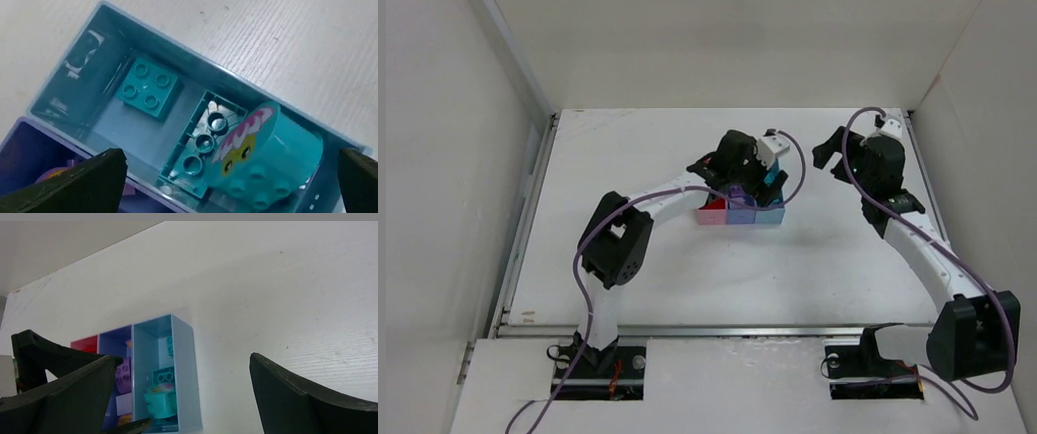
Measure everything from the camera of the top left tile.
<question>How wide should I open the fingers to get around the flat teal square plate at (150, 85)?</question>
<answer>3.4 cm</answer>
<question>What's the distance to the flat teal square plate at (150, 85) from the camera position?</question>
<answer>Close to 23.7 cm.</answer>
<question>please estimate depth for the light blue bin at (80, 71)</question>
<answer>Roughly 20.5 cm.</answer>
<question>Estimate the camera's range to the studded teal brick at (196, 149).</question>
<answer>Close to 23.1 cm.</answer>
